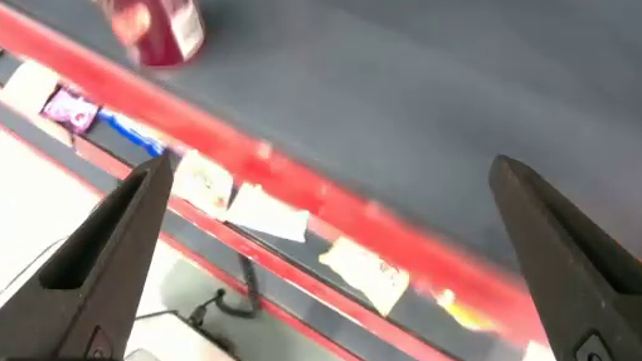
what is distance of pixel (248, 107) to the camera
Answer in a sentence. Pixel (248, 107) has a depth from the camera of 30.3 centimetres.
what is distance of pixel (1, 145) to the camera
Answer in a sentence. Pixel (1, 145) has a depth from the camera of 132.3 centimetres.
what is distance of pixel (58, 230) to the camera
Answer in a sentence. Pixel (58, 230) has a depth from the camera of 121.5 centimetres.
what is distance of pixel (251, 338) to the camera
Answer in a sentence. Pixel (251, 338) has a depth from the camera of 110.6 centimetres.
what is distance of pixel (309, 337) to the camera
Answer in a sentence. Pixel (309, 337) has a depth from the camera of 110.4 centimetres.
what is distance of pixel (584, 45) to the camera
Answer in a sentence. Pixel (584, 45) has a depth from the camera of 33.6 centimetres.
